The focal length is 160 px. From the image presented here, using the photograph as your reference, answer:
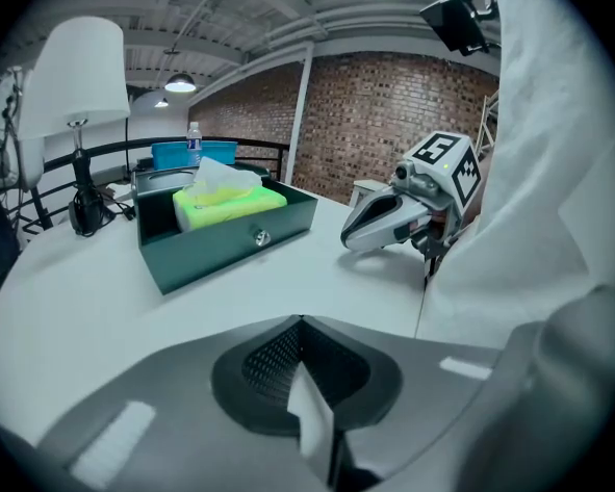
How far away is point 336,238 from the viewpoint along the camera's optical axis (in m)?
0.27

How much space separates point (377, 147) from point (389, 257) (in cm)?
191.6

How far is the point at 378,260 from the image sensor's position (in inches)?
9.38

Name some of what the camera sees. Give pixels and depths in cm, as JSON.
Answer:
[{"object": "tissue pack", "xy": [227, 201], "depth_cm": 16.7}]

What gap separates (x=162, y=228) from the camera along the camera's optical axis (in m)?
0.17

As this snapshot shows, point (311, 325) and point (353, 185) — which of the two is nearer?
point (311, 325)

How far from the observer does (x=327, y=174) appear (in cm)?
206.5

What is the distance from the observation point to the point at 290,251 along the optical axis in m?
0.21

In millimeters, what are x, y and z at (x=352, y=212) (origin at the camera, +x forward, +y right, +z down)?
(214, 63, -47)

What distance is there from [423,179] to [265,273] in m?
0.22

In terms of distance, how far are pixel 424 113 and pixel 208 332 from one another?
227.2cm

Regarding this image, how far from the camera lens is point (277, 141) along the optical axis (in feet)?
7.42

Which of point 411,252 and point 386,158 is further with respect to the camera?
point 386,158

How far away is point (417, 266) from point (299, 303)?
0.733ft

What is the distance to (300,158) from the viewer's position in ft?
7.16

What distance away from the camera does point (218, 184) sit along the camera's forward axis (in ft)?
0.51

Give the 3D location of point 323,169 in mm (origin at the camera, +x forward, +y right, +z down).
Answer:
(2071, 228, -1088)

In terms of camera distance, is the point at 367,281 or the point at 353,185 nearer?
the point at 367,281
